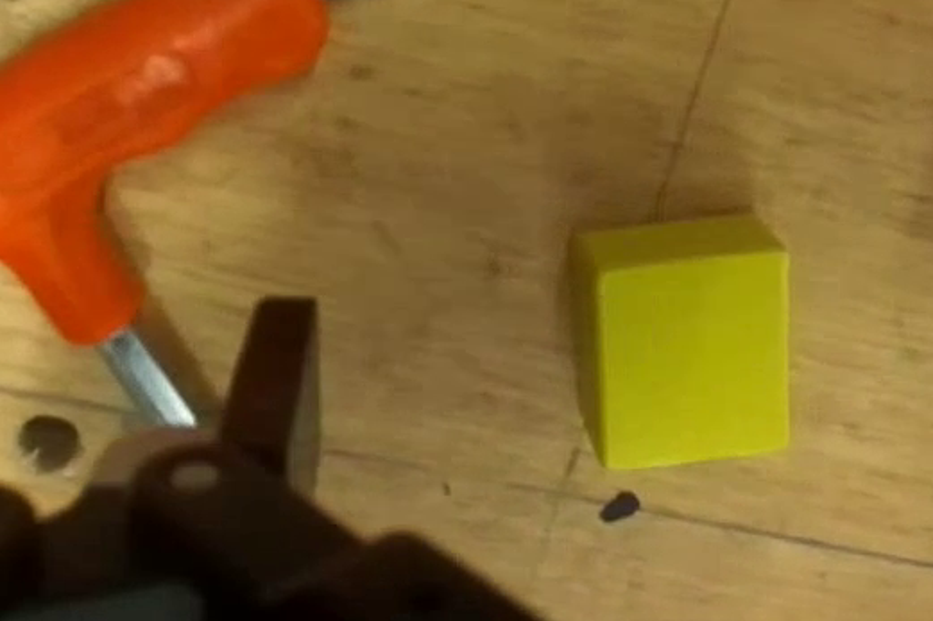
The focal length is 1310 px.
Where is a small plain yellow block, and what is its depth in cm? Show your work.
Position in the image: (681, 285)
Opposite edges: (677, 222), (690, 460)
Size in pixels = sqrt((690 - 677)**2 + (460 - 222)**2) = 238 px
Real size ~ 3.4 cm
Depth = focal length * real size / size in pixels = 1310 * 3.4 / 238 = 18.7 cm
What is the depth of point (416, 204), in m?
0.19
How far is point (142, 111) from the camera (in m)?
0.17
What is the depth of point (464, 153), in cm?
18.9
